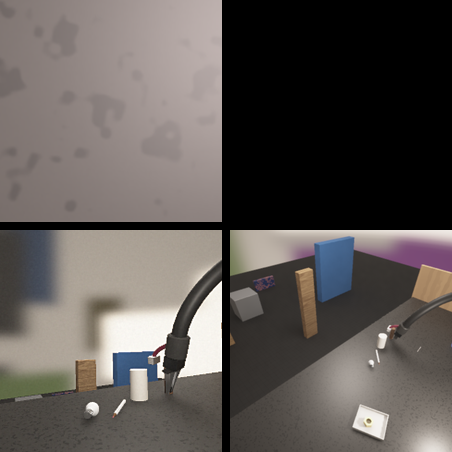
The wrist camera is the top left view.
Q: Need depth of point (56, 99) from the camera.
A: The distance from the camera to point (56, 99) comes out to 4.0 inches.
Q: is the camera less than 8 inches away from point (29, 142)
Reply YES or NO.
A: YES.
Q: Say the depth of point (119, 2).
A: The range from the camera to point (119, 2) is 4.2 inches.
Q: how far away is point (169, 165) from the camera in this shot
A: The distance between the lens and point (169, 165) is 4.0 inches.
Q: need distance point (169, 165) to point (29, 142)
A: A string stretched from point (169, 165) to point (29, 142) would measure 1.0 inches.
